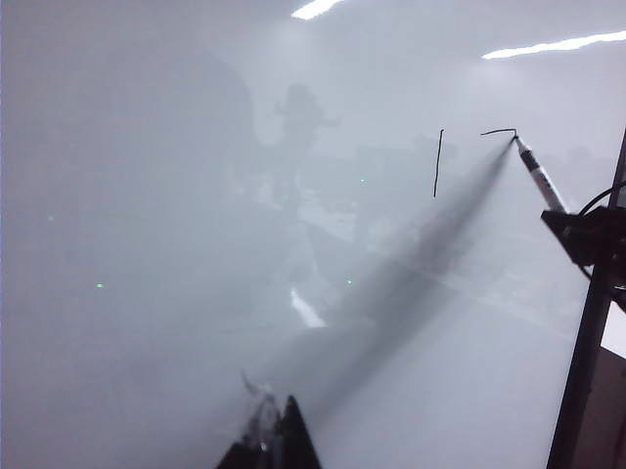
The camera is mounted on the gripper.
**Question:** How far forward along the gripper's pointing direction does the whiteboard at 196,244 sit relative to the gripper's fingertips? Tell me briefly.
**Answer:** Still 26.8 cm.

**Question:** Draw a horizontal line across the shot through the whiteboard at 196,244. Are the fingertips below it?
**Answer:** Yes.

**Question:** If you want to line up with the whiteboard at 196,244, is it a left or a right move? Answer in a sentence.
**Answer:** It's left for the whiteboard at 196,244.

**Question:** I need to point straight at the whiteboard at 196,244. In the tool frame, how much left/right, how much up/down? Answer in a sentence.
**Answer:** It's 10.2 cm left and 11.5 cm down in the gripper's frame.

